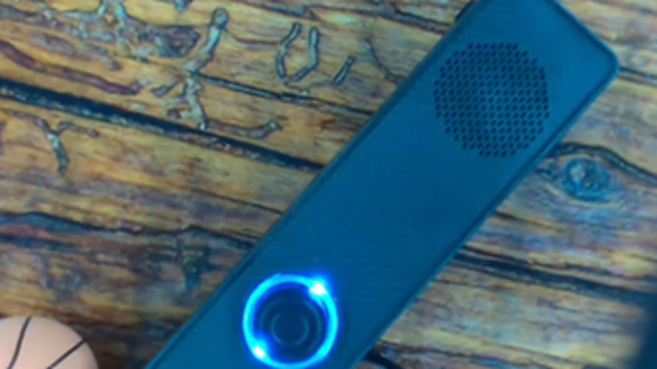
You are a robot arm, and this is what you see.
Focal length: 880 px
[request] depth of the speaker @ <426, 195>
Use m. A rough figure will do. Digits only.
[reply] 0.33
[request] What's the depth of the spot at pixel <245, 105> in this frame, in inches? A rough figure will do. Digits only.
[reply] 15
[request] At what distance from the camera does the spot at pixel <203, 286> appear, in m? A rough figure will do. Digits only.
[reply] 0.39
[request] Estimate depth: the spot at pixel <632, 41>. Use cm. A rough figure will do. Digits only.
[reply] 39
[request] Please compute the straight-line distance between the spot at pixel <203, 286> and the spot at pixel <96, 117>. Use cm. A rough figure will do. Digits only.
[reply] 9
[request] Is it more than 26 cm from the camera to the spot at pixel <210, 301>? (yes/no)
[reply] yes
